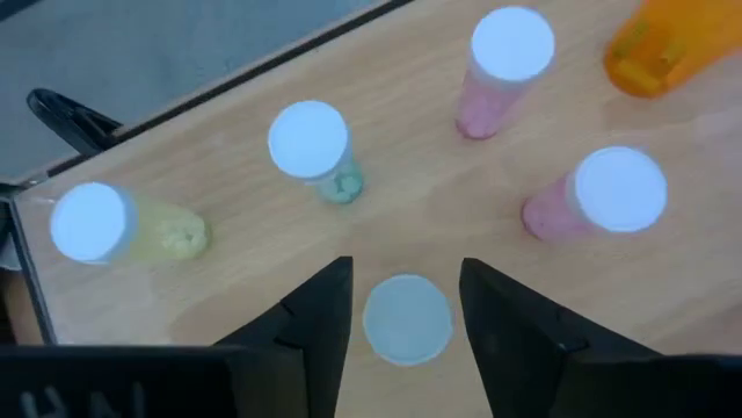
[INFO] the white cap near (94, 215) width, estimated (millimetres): 29
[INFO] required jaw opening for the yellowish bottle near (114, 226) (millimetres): 25
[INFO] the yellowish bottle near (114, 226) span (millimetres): 61
